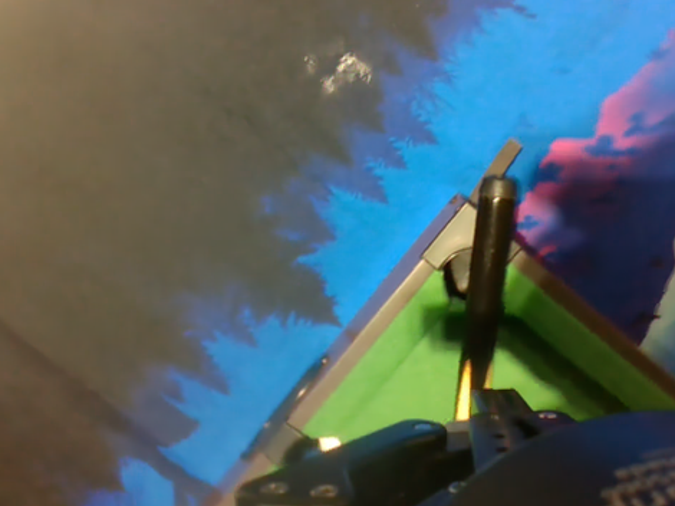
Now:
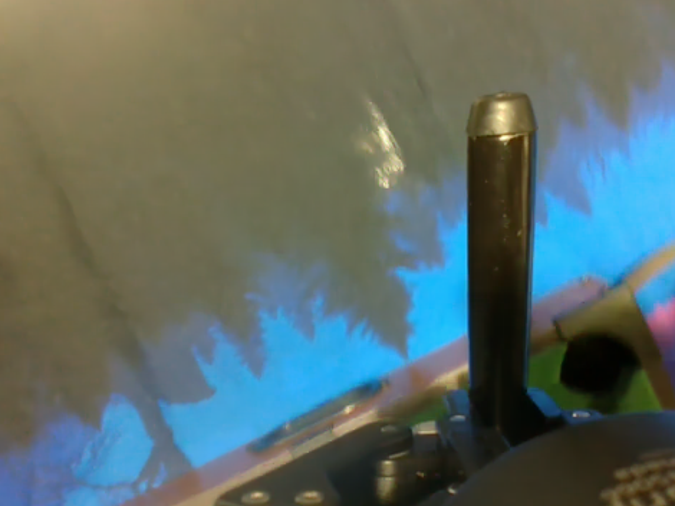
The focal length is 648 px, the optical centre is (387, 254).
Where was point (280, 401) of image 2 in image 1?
[255, 406]
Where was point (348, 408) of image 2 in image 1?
[303, 390]
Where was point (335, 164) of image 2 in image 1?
[203, 194]
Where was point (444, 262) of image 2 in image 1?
[334, 235]
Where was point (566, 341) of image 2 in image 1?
[440, 268]
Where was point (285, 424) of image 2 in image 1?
[265, 424]
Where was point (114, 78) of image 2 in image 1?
out of view
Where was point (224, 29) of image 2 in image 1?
[53, 121]
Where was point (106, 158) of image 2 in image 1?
[14, 274]
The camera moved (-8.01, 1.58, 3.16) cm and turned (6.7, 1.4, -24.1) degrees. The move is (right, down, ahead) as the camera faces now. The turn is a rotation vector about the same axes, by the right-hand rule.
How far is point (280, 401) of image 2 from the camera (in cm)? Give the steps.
Same point in image 1: (255, 406)
Lens distortion: small
With the camera's turn undone = (255, 406) rotated by (-6.7, -1.4, 24.1) degrees = (166, 413)
Disparity in x = 166 − 280 = -114 px
Pixels from centre = 166 − 387 = -221 px
Depth = (focal length × move right − pixels from centre × move ahead) ÷ disparity = (648 × (-8.01) − (-221) × 3.16) ÷ (-114) = (-5190.48 − (-698.36)) ÷ (-114) = -4492.12 ÷ (-114) = 39.4 cm
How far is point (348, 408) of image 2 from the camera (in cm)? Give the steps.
Same point in image 1: (303, 390)
Lens distortion: small
With the camera's turn undone = (303, 390) rotated by (-6.7, -1.4, 24.1) degrees = (219, 418)
Disparity in x = 219 − 348 = -129 px
Pixels from centre = 219 − 387 = -168 px
Depth = (focal length × move right − pixels from centre × move ahead) ÷ disparity = (648 × (-8.01) − (-168) × 3.16) ÷ (-129) = (-5190.48 − (-530.88)) ÷ (-129) = -4659.6 ÷ (-129) = 36.1 cm
